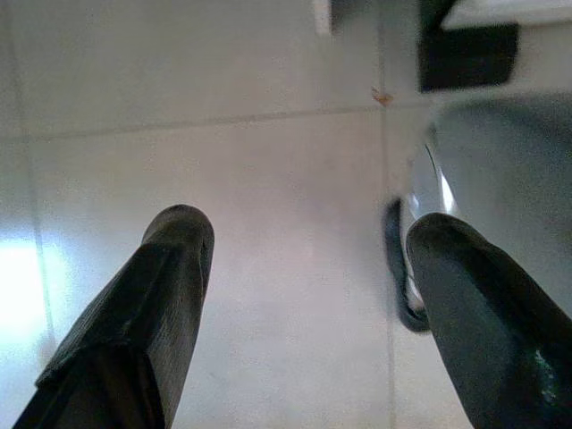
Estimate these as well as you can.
Question: Pixel x=384, y=218 is how far from the camera?
[1] 100.4 centimeters
[2] 51.7 centimeters
Answer: [2] 51.7 centimeters

Question: Please tell me the depth of pixel x=92, y=187 as seen from the camera.
[1] 90.7 centimeters
[2] 55.8 centimeters
Answer: [2] 55.8 centimeters

Question: i need the depth for pixel x=349, y=225
[1] 12.7 centimeters
[2] 52.5 centimeters
[3] 25.8 centimeters
Answer: [2] 52.5 centimeters

Question: Which is at a greater distance from the camera, pixel x=396, y=243 or pixel x=24, y=339?
[1] pixel x=396, y=243
[2] pixel x=24, y=339
Answer: [2] pixel x=24, y=339

Question: What is the distance between the camera and pixel x=99, y=306?
[1] 1.6 centimeters
[2] 3.2 centimeters
[3] 12.0 centimeters
[4] 6.2 centimeters
Answer: [4] 6.2 centimeters

Question: Give the depth of pixel x=386, y=413 relative to the camera.
[1] 29.3 centimeters
[2] 55.0 centimeters
Answer: [2] 55.0 centimeters

